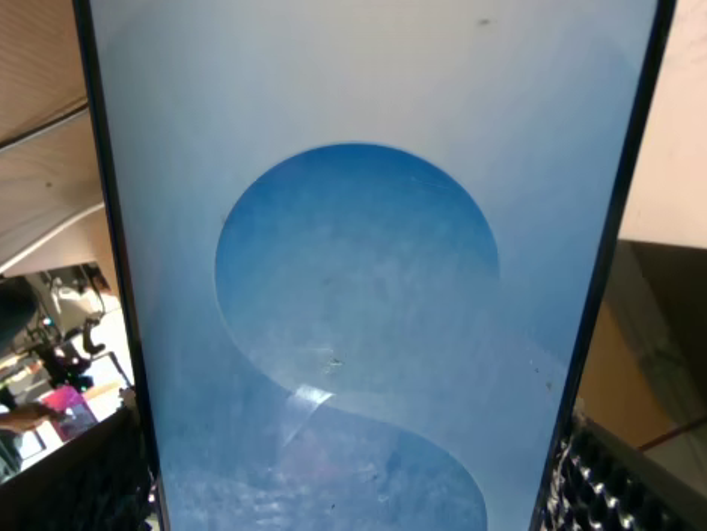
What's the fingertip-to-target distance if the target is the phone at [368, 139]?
approximately 6 cm
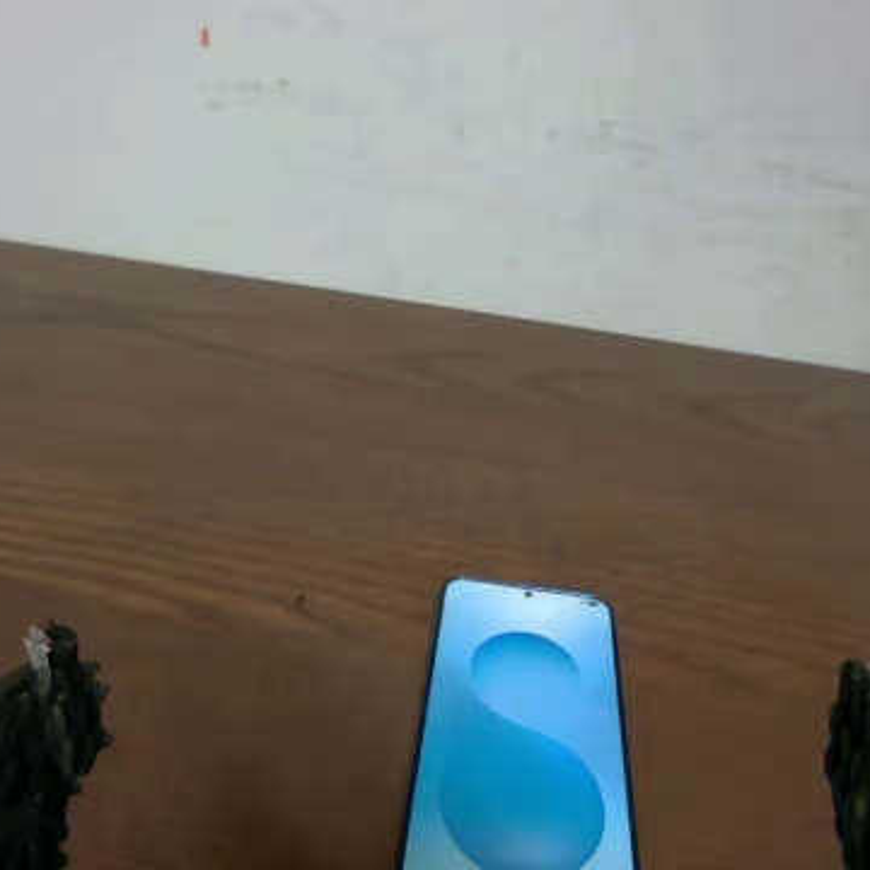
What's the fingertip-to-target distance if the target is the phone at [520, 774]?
approximately 19 cm
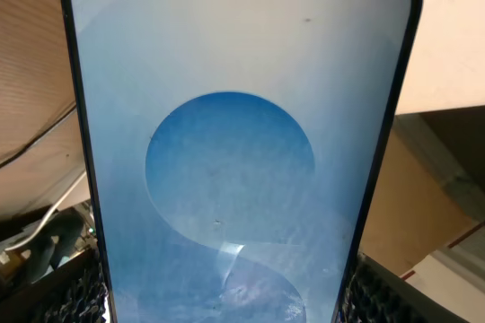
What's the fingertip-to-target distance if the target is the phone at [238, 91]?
approximately 6 cm
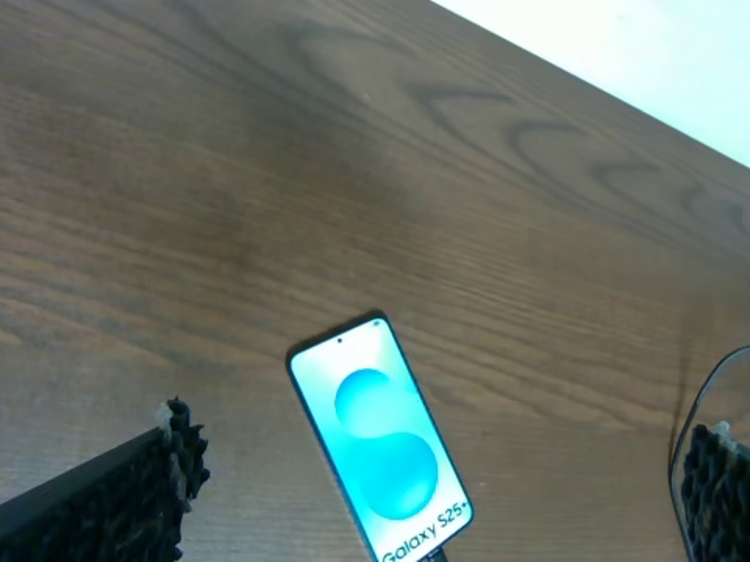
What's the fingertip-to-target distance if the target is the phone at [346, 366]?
approximately 25 cm
